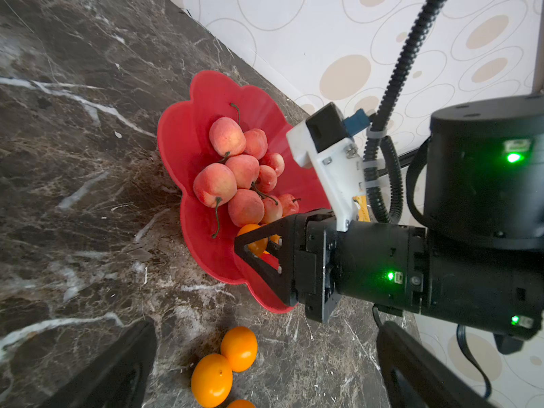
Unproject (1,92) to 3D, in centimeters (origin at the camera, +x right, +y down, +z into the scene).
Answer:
(-18.7, -7.2, 15.2)

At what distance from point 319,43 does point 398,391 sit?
0.470 m

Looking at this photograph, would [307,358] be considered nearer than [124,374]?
No

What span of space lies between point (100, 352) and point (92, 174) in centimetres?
12.2

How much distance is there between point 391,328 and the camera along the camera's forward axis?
3.49 inches

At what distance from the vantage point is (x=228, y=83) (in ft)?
0.857

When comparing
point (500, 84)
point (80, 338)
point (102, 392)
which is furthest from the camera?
point (500, 84)

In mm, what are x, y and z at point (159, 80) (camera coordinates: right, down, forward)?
(-126, -129, 252)

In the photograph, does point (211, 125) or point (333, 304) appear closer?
point (333, 304)

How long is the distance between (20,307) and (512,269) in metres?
0.274

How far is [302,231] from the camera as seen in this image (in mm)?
169

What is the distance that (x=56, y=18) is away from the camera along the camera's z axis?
192 mm

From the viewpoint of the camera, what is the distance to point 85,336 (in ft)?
0.484

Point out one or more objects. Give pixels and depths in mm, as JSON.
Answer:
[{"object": "red flower-shaped fruit bowl", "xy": [182, 140], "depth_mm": 210}]

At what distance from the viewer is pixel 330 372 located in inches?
12.56

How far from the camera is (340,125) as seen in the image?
0.174m

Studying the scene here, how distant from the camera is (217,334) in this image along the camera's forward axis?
21.6 cm

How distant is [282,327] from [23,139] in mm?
288
